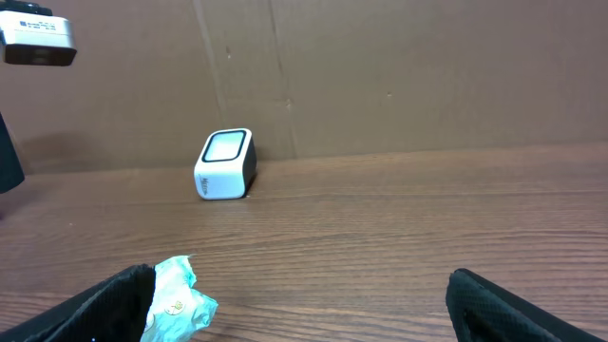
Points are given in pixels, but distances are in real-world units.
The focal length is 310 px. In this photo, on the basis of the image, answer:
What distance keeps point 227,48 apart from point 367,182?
0.360 m

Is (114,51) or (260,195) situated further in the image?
(114,51)

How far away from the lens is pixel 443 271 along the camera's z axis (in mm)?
323

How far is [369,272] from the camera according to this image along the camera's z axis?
339 mm

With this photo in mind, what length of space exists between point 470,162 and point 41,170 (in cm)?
104.6

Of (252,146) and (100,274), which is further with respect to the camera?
(252,146)

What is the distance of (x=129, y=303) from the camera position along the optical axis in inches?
3.29

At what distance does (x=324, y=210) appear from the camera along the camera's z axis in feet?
1.516

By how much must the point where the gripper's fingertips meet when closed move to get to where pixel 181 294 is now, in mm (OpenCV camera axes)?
(-75, 44, 99)

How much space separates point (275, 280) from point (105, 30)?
60.7 centimetres

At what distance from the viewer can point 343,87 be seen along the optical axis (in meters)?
0.571

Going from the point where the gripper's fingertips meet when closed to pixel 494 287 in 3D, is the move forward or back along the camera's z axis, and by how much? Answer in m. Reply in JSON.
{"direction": "back", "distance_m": 0.018}

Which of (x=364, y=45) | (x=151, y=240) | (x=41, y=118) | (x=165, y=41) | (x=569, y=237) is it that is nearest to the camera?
(x=569, y=237)

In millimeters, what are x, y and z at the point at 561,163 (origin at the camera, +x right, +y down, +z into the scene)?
(411, -10, 481)

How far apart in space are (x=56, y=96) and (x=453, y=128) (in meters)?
0.871

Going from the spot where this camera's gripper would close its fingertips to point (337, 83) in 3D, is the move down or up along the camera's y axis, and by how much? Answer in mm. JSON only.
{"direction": "up", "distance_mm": 195}

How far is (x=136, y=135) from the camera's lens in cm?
71.5

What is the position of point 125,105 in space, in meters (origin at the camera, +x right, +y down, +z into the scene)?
(-0.393, -0.143, 0.685)

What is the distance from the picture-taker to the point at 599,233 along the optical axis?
0.340 metres

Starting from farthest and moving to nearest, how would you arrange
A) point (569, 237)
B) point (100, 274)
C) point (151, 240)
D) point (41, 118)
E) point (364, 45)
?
point (41, 118), point (364, 45), point (151, 240), point (100, 274), point (569, 237)

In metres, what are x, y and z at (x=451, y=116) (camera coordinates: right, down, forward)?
(0.272, -0.097, 0.555)

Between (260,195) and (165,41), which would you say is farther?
(165,41)

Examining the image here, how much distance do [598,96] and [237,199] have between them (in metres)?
0.616

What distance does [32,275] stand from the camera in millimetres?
421

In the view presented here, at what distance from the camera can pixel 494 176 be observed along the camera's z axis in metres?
0.478

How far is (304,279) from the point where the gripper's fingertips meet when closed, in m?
0.263

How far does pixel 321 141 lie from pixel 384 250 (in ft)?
1.015
